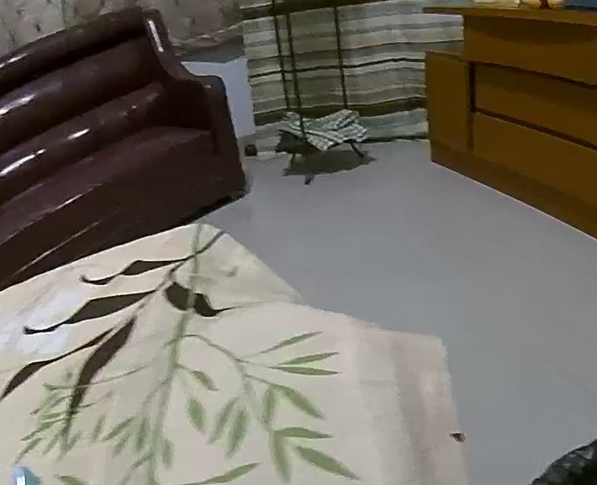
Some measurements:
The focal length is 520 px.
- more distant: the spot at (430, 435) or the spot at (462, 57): the spot at (462, 57)
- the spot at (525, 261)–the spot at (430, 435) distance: 126.8 cm
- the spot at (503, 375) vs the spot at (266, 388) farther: the spot at (503, 375)
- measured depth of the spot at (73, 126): 217.4 cm
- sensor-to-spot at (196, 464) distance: 19.4 cm
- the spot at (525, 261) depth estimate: 133.7 cm
